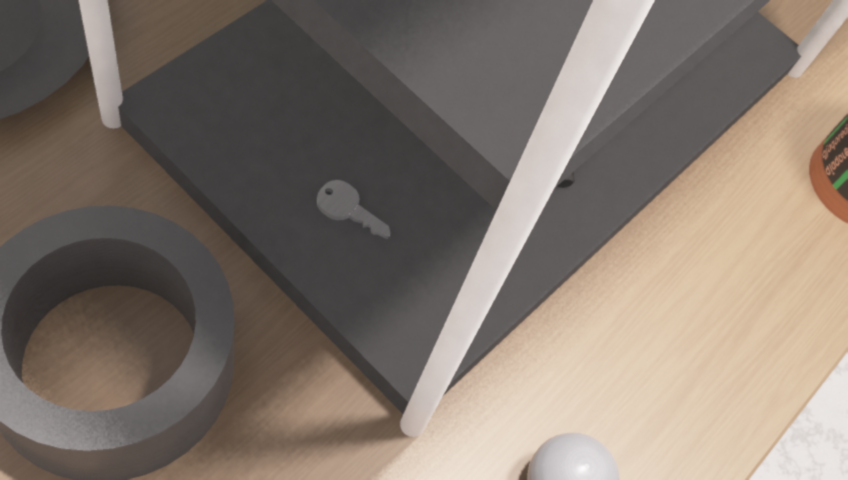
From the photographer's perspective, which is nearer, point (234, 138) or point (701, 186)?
point (234, 138)

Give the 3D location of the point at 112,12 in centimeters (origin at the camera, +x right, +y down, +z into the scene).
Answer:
(-16.5, -12.0, 55.6)

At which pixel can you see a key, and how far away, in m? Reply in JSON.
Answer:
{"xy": [348, 207], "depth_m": 0.501}

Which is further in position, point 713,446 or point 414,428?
point 713,446

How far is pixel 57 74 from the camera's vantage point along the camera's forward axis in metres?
0.516

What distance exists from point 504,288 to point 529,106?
199 mm

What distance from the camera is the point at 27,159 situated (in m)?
0.509

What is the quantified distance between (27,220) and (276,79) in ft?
0.454

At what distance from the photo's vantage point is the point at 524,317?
1.653ft

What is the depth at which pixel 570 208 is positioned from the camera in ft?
1.724

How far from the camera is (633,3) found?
8.44 inches

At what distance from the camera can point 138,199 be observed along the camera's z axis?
508 millimetres

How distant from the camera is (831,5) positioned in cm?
56.6

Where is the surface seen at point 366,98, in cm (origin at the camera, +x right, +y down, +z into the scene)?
(-2.9, -7.2, 53.6)

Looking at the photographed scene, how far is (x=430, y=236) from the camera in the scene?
50.5 centimetres

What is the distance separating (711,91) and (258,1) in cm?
25.2

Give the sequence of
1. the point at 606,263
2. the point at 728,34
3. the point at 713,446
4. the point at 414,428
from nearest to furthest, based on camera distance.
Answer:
the point at 728,34, the point at 414,428, the point at 713,446, the point at 606,263

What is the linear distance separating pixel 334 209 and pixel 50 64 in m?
0.161
